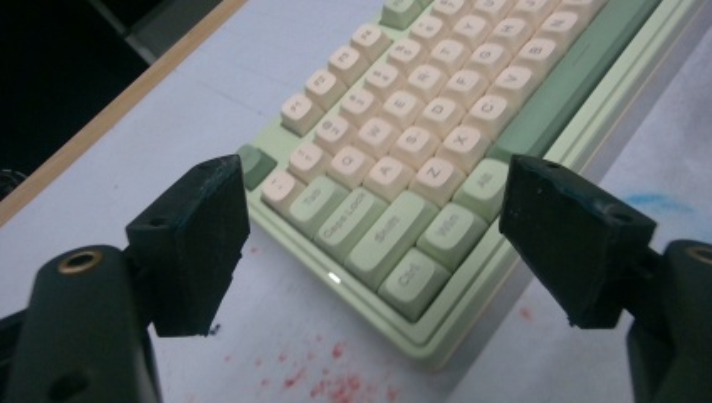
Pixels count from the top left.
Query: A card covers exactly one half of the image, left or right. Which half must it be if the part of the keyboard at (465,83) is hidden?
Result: Right
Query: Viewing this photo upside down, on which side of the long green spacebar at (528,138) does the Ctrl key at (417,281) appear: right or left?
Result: Right
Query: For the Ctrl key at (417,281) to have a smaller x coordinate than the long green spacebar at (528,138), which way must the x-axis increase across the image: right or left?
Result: Right
